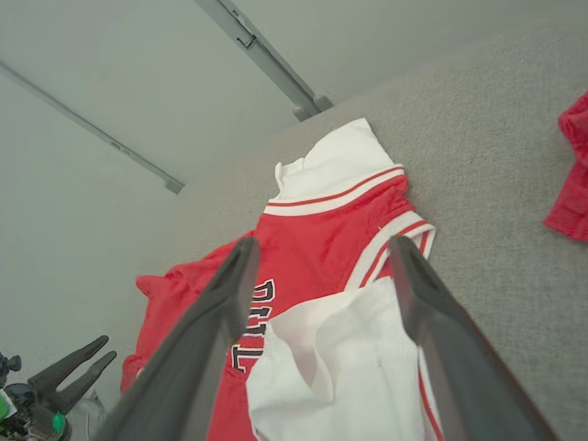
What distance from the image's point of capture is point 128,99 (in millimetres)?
931

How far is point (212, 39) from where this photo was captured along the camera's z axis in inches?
27.19

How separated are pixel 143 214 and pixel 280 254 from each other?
1.124 m

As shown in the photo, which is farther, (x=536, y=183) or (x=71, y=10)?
(x=71, y=10)

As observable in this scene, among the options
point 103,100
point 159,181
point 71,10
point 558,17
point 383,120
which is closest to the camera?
point 558,17

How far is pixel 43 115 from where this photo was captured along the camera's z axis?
41.29 inches

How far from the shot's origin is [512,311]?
152 millimetres

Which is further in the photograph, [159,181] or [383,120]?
[159,181]

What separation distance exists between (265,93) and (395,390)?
2.510ft

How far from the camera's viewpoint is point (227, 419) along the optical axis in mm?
260

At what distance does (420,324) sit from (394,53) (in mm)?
652

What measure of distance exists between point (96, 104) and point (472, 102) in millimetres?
1063

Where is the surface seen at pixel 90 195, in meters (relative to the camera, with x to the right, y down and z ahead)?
(-0.706, -0.088, 1.175)

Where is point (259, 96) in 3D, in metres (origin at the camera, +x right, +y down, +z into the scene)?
(-0.085, -0.307, 0.822)

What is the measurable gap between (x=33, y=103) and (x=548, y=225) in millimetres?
1320

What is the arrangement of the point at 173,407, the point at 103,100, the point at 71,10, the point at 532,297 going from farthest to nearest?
the point at 103,100, the point at 71,10, the point at 532,297, the point at 173,407

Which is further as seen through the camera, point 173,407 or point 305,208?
point 305,208

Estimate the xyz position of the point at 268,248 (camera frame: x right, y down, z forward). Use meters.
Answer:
(-0.024, 0.027, 0.317)

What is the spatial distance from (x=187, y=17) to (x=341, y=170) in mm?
566

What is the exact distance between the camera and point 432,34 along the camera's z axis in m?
0.548

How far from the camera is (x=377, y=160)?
10.62 inches

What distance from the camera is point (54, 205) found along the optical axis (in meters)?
1.107

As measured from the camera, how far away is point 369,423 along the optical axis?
160mm
